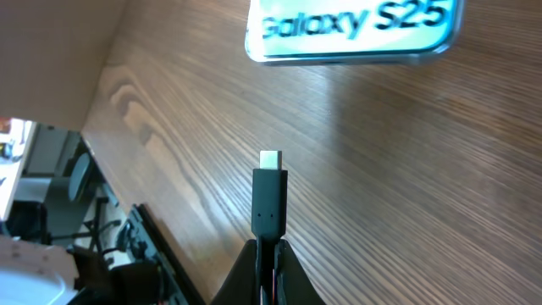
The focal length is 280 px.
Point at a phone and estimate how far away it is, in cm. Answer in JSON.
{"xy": [303, 32], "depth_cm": 9.7}
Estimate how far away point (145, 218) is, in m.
0.474
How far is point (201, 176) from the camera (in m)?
0.410
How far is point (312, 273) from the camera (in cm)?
28.4
